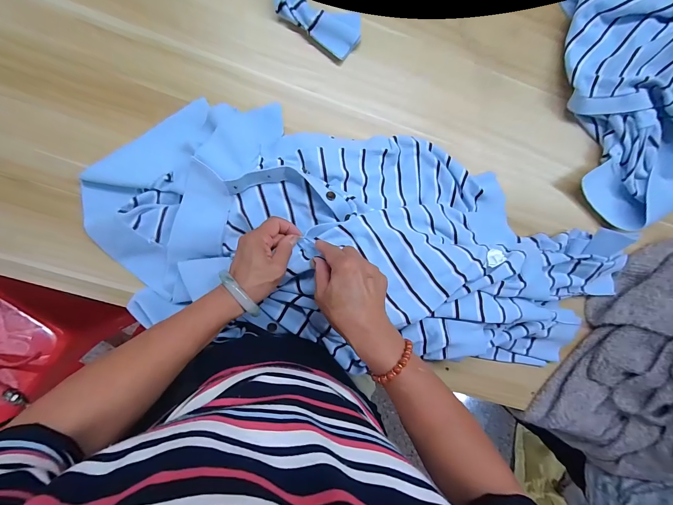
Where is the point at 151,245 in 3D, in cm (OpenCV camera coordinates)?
(-27.7, -1.1, 45.7)

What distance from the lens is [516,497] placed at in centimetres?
27.6

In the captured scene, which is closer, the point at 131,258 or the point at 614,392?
the point at 131,258

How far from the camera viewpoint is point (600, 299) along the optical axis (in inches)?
21.93

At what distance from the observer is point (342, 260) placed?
34.1 centimetres

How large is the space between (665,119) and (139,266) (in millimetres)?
875

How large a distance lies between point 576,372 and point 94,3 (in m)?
1.062

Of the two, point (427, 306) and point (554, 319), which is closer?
point (427, 306)

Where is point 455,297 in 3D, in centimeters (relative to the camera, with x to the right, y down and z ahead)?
(16.6, 6.3, 42.8)

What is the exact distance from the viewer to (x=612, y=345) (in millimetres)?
533

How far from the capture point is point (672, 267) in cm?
53.0

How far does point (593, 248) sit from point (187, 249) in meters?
0.660

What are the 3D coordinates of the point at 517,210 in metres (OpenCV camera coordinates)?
(0.334, -0.078, 0.565)

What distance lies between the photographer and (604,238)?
0.501 metres

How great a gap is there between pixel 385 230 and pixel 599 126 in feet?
1.380

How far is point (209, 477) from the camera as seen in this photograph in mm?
177

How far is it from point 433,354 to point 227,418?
0.330 metres

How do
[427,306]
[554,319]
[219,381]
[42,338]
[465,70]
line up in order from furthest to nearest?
[42,338]
[554,319]
[465,70]
[427,306]
[219,381]

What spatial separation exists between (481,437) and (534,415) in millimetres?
365

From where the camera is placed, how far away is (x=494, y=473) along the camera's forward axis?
289mm

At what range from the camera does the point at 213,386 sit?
0.976ft

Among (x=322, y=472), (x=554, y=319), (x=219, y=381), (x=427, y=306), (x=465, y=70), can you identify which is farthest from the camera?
(x=554, y=319)

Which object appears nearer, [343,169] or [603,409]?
[343,169]
